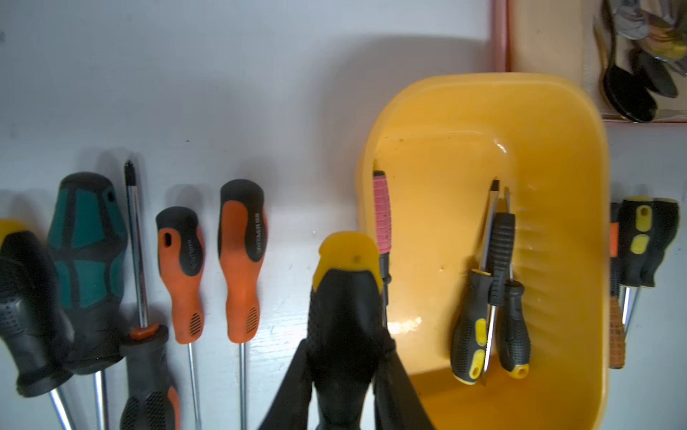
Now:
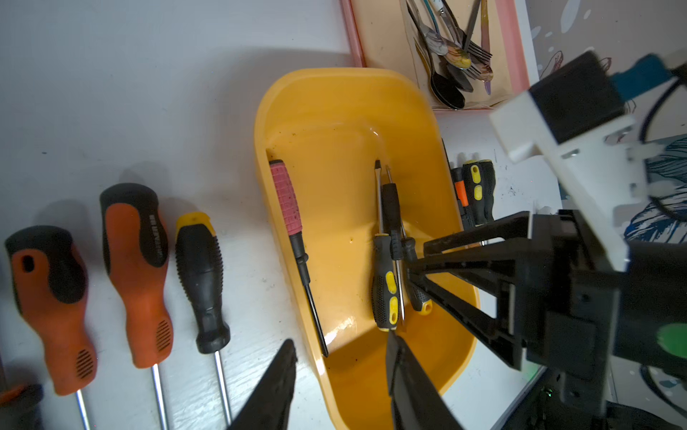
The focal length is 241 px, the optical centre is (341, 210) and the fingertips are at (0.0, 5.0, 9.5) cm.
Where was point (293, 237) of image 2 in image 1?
[381, 256]
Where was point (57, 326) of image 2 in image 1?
[181, 291]
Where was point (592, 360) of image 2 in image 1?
out of view
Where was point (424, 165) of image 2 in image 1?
[566, 198]
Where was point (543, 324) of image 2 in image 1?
out of view
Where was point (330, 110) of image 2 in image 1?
[451, 117]
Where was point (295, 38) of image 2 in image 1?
[423, 23]
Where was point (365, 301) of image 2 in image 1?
[443, 337]
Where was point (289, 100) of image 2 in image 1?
[406, 110]
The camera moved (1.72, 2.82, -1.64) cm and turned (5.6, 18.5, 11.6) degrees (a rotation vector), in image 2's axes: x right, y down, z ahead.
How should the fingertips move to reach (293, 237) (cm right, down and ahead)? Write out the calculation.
In image 1: (381, 256)
Lens distortion: small
Corrected for the turn = (381, 256) rotated by (-5.6, -18.5, -11.6) degrees = (314, 279)
Shift in y = 279 - 237 = 42 px
Pixels from centre = 279 - 210 = 69 px
Depth = (focal length × move down - pixels from centre × move ahead) / shift = (241 × 2.82 - 69 × (-1.64)) / 42 = (679.62 - (-113.16)) / 42 = 792.78 / 42 = 18.9 cm
Right of the camera ≈ -3.8 cm
Down from the camera ≈ 1.9 cm
Offset = (right, down, depth) - fingertips = (-3.8, 1.9, 18.9) - (0.0, 5.0, 9.5) = (-3.8, -3.1, 9.4) cm
Between the fingers? no
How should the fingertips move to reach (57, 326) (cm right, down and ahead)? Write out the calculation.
In image 1: (181, 291)
Lens distortion: small
Corrected for the turn = (181, 291) rotated by (-5.6, -18.5, -11.6) degrees = (52, 406)
Shift in y = 406 - 326 = 80 px
Pixels from centre = 406 - 210 = 196 px
Depth = (focal length × move down - pixels from centre × move ahead) / shift = (241 × 2.82 - 196 × (-1.64)) / 80 = (679.62 - (-321.44)) / 80 = 1001.06 / 80 = 12.5 cm
Right of the camera ≈ -14.8 cm
Down from the camera ≈ 5.6 cm
Offset = (right, down, depth) - fingertips = (-14.8, 5.6, 12.5) - (0.0, 5.0, 9.5) = (-14.8, 0.6, 3.0) cm
Between the fingers? no
